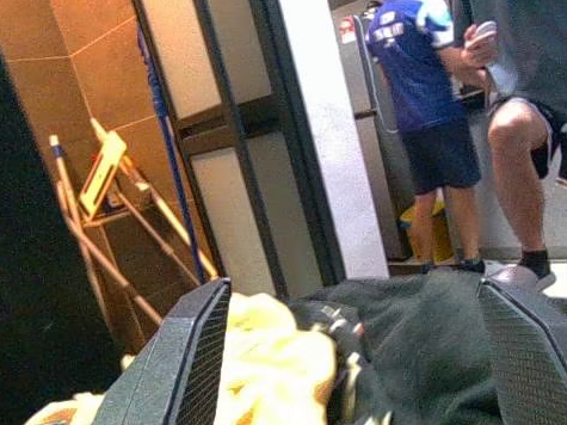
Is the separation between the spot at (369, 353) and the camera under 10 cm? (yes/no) no
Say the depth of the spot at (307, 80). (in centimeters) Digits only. 117.6
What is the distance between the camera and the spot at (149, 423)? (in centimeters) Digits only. 6.7
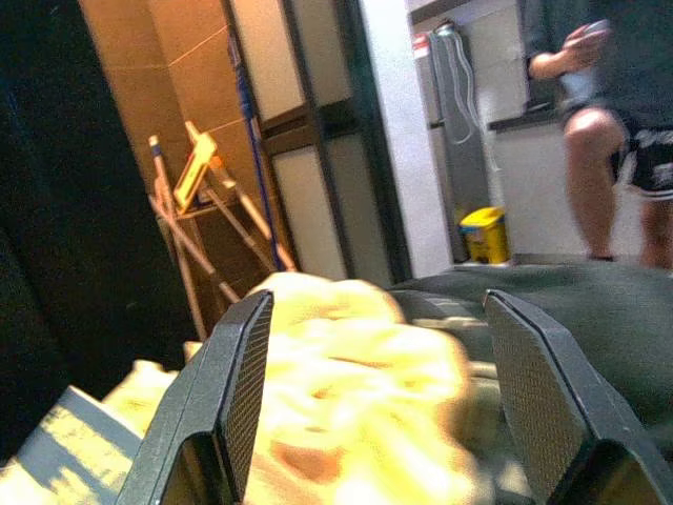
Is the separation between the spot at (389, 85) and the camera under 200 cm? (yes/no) yes
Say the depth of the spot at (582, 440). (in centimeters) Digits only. 6.8
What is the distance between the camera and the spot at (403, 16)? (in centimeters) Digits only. 114.3
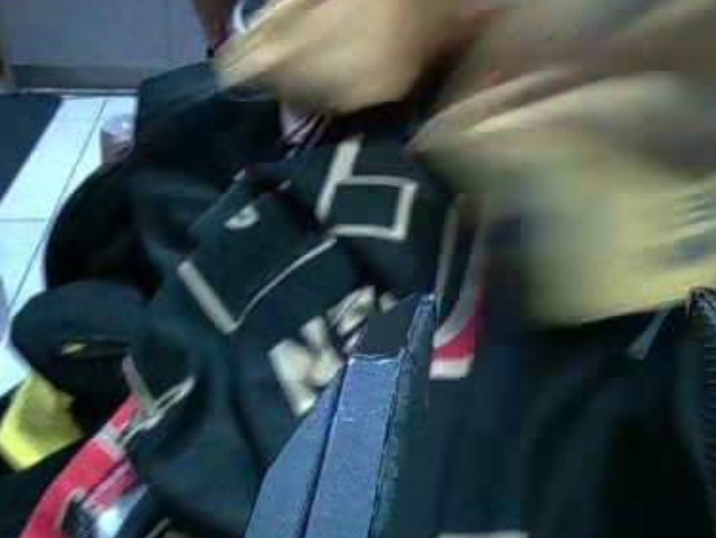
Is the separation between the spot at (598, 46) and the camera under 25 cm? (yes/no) yes
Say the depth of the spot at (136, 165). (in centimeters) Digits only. 25.7
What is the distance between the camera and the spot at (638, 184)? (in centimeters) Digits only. 12.6
